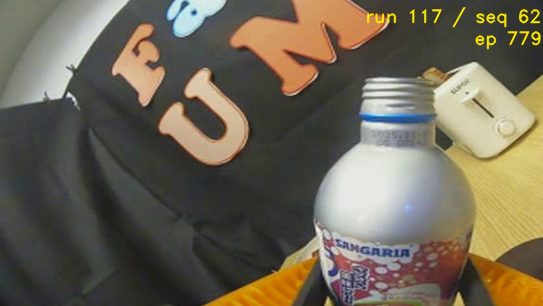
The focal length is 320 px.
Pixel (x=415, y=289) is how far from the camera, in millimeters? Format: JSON {"value_mm": 96}
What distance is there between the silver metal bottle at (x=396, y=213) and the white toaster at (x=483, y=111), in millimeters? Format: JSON {"value_mm": 355}
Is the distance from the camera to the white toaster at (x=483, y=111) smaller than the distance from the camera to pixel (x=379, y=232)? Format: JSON {"value": false}
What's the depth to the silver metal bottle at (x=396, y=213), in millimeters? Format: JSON {"value_mm": 91}
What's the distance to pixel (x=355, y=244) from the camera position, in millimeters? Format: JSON {"value_mm": 99}
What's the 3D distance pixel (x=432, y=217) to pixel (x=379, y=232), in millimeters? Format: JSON {"value_mm": 18}
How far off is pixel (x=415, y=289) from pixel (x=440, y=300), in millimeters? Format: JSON {"value_mm": 19}
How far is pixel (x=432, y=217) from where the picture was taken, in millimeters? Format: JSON {"value_mm": 89}
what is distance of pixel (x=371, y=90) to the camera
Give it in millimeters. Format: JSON {"value_mm": 103}
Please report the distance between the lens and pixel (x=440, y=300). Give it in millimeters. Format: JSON {"value_mm": 100}
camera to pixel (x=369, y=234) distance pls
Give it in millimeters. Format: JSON {"value_mm": 95}
